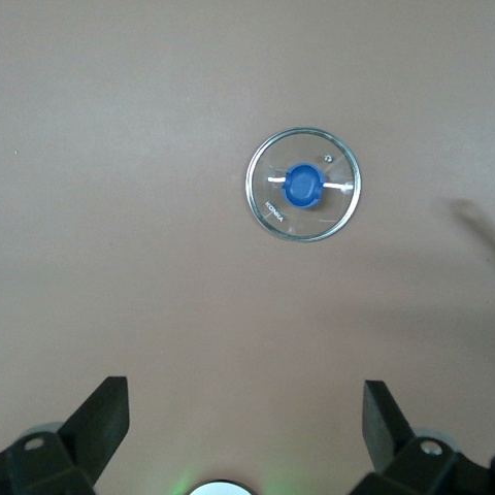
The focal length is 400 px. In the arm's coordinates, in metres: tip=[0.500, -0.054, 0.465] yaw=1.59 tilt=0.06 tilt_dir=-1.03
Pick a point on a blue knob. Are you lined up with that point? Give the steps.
Blue knob: at (303, 183)
Spot straight below the gripper: (280, 256)
Gap right in the picture ≈ 0.036 m
Gap up in the picture ≈ 0.110 m
Picture right, in the arm's axes = (cos(yaw), sin(yaw)) = (cos(1.59), sin(1.59)) = (-0.019, 1.000)
Picture up, in the arm's axes = (-sin(yaw), cos(yaw)) = (-1.000, -0.019)
Move = gap right · picture right + gap up · picture up = 0.036 · (-0.019, 1.000) + 0.110 · (-1.000, -0.019) = (-0.111, 0.034) m
Goal = tip + move = (0.500, -0.054) + (-0.111, 0.034) = (0.389, -0.020) m
Distance to move = √((-0.111)² + 0.034²) = 0.116 m
Lined up (within 0.02 m)? 0.116 ≥ 0.02, so no
